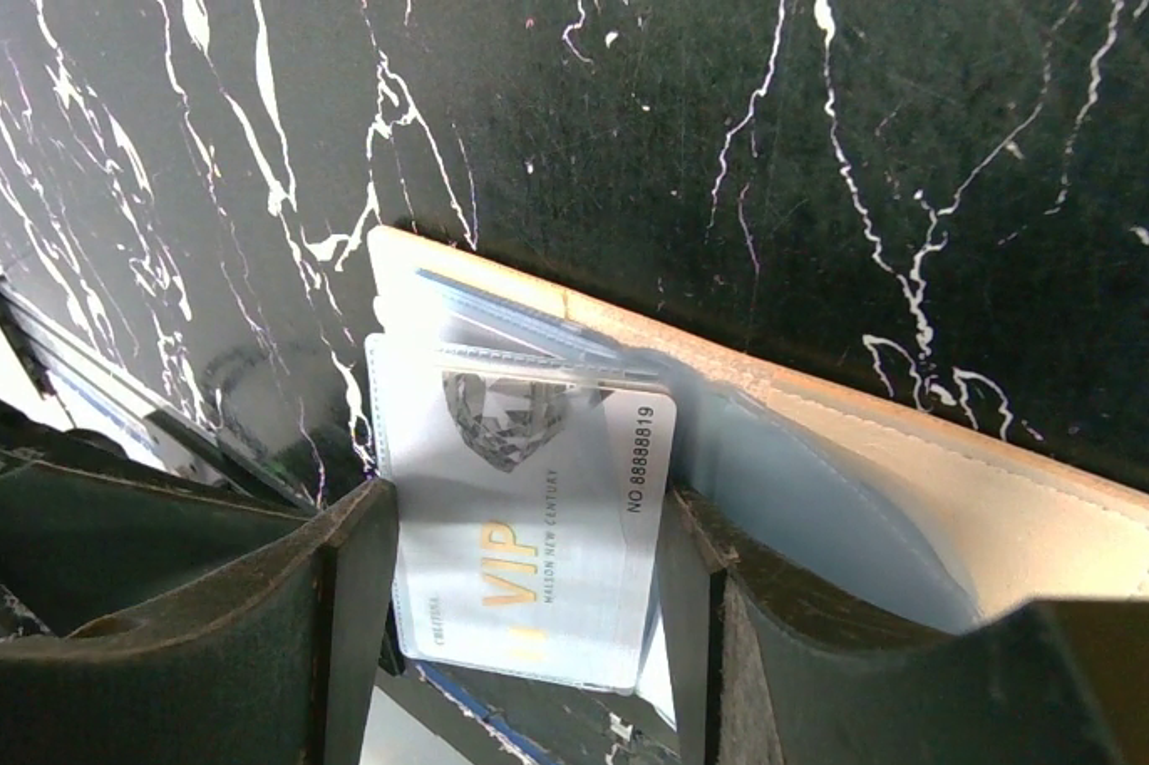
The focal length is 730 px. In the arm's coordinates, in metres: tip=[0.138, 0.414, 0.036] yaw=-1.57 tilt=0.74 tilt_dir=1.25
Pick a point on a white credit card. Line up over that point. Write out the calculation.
White credit card: at (525, 444)
Where the gripper would land: (525, 495)
Error right in the image ≈ 0.002 m
Error up in the image ≈ 0.015 m
Image right, in the arm's axes = (cos(yaw), sin(yaw)) = (cos(-1.57), sin(-1.57)) = (0.001, -1.000)
Image up, in the arm's axes = (-sin(yaw), cos(yaw)) = (1.000, 0.001)
Move = error right × image right + error up × image up = 0.002 × (0.001, -1.000) + 0.015 × (1.000, 0.001) = (0.015, -0.002) m
New position = tip + move = (0.138, 0.414) + (0.015, -0.002) = (0.153, 0.412) m
Distance to move = √(0.015² + (-0.002)²) = 0.015 m
Lined up already (within 0.02 m)? 0.015 < 0.02, so yes
